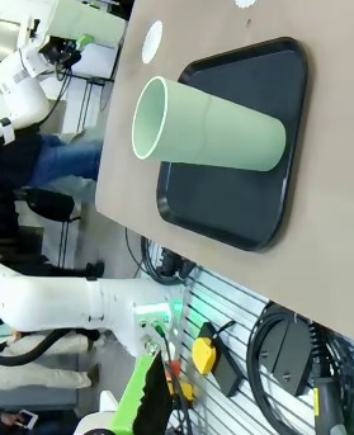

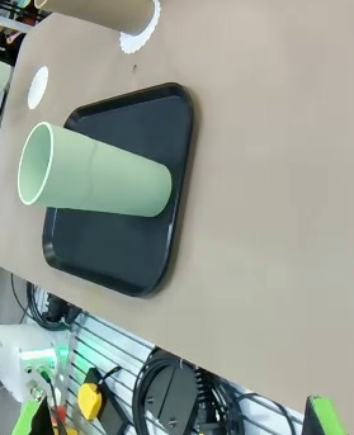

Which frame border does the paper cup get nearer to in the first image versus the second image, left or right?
right
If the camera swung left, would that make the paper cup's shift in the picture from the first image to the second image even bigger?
no
